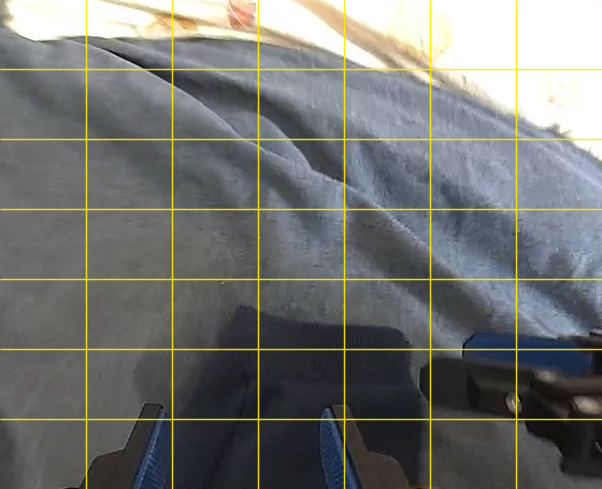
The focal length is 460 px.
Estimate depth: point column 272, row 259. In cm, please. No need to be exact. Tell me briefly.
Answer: The depth is 25 cm.
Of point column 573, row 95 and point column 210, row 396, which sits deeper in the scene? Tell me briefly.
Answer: Point column 573, row 95, it's more distant.
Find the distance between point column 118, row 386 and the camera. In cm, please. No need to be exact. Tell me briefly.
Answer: I'd estimate 19 cm.
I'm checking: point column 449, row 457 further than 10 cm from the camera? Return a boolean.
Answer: True
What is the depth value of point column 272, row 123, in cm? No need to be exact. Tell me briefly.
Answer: I'd estimate 28 cm.
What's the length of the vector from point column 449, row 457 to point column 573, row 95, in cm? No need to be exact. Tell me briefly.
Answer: The distance is about 30 cm.
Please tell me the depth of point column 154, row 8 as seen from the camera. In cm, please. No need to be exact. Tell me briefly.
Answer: Estimated at 31 cm.
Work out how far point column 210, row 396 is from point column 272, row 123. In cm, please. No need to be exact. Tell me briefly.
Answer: The distance is about 17 cm.
